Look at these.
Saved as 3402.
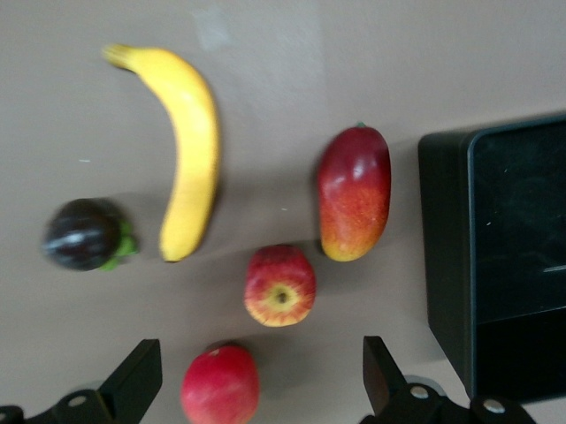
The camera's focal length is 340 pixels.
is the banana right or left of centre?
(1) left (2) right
1
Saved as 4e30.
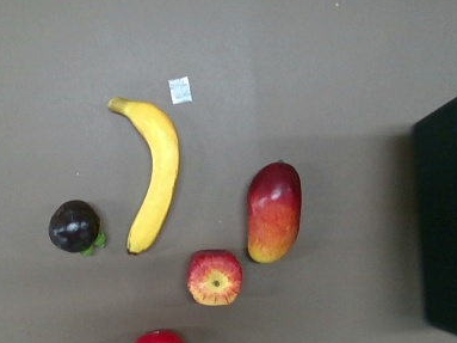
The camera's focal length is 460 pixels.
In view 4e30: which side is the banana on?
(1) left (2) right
1
